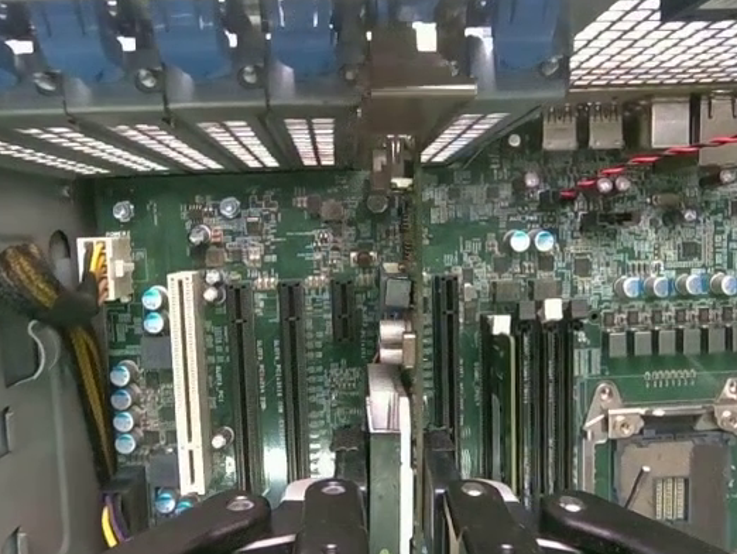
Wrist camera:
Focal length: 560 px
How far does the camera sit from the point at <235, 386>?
22.3cm

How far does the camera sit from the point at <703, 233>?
23.0cm

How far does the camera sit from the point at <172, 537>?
8.8cm

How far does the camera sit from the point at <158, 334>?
21.7cm

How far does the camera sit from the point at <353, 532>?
9.0cm

